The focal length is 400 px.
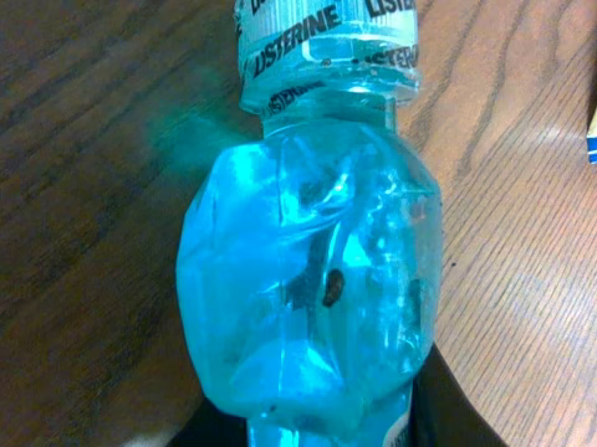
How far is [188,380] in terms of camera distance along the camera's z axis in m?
0.095

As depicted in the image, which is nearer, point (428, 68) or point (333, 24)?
point (333, 24)

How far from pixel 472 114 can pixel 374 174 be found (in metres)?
0.097

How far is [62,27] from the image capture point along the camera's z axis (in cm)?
7.7

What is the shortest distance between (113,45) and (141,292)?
5.1cm

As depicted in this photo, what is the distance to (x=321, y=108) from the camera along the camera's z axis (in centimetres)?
6.8

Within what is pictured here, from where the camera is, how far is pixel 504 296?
155 millimetres

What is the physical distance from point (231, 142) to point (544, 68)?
13.8cm

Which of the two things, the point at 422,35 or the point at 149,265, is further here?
the point at 422,35

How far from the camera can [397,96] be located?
6.9cm

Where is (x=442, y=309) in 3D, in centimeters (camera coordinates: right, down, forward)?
(5.0, 3.0, 13.7)

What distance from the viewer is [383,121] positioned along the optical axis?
0.225ft

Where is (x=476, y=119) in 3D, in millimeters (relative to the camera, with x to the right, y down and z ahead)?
(63, -37, 139)

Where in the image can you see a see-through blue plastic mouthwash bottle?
(312, 248)

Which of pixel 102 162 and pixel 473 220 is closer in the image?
pixel 102 162

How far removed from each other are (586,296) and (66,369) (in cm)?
21.5

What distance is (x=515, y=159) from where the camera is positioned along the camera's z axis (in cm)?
15.2

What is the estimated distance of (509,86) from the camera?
0.482ft
